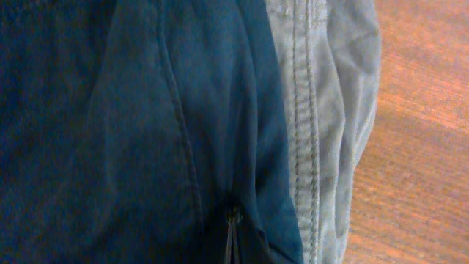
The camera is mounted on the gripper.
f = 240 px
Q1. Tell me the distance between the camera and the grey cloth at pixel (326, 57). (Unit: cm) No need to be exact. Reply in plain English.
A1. Somewhere near 13 centimeters.

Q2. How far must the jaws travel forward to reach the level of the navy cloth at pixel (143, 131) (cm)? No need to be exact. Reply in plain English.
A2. 3 centimeters in the pointing direction.

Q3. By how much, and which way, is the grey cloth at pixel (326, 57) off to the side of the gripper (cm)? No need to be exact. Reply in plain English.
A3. That's 5 centimeters right.

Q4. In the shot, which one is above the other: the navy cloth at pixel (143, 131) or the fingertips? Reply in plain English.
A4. In the shot, the navy cloth at pixel (143, 131) is above the fingertips.

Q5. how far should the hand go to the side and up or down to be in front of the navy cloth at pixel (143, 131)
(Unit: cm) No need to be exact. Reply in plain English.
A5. Needs 4 centimeters left and 2 centimeters up to point at the navy cloth at pixel (143, 131).

